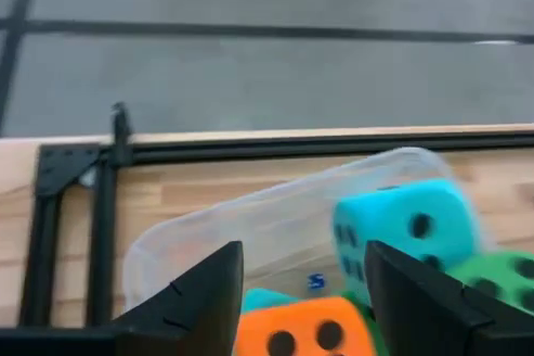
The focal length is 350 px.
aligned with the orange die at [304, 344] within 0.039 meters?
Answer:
no
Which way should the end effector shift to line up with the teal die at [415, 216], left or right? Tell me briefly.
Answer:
It's right for the teal die at [415, 216].
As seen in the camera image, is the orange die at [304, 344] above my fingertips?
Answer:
No.
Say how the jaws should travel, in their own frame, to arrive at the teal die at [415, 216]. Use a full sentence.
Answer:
Move the gripper 0.081 meters to the right, 0.037 meters down and 0.113 meters forward.
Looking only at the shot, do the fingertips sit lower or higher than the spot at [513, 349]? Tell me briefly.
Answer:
In the shot, the fingertips appear higher than the spot at [513, 349].
